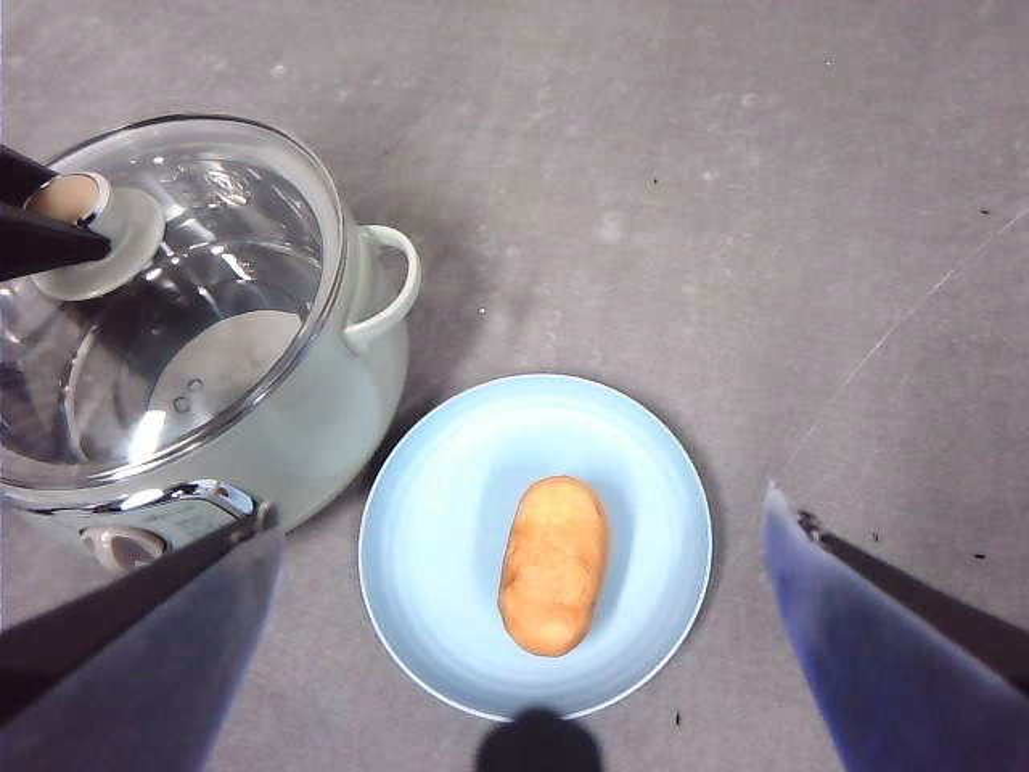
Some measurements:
Q1. Tell me which is smaller in real life, the plate at (447, 489) or the potato.
A1. potato

Q2. Which way in the image, up or down, should the robot move the lid to put it at the potato?
A2. down

Q3. Taking the lid as the reference point, is the plate at (447, 489) to the right or to the left in the picture?
A3. right

Q4. To get the potato over to the lid, would it have to go right or left in the image?
A4. left

